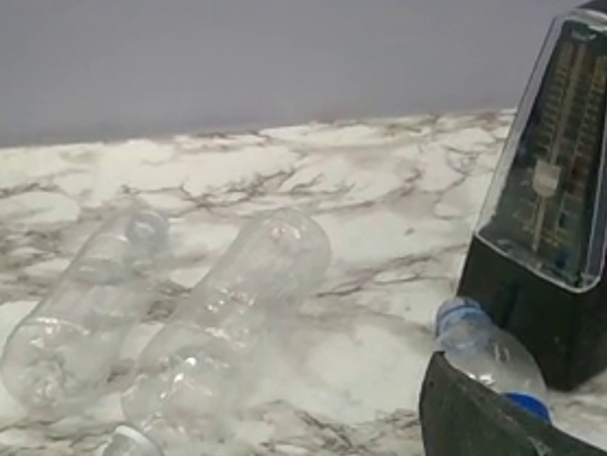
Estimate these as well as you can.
The picture puts point (230, 415) at a depth of 0.515 m.
Point (529, 175) appears at a camera distance of 0.489 m.
In this image, the depth of point (232, 404) is roughly 0.515 m.
As the crow flies, point (232, 404) to point (350, 398) is 0.071 m.
Point (145, 70) is at a depth of 0.772 m.
In the comparison between point (597, 188) and point (88, 46), the closer to the camera is point (597, 188).
From the lens, point (350, 398) is about 0.520 m away.
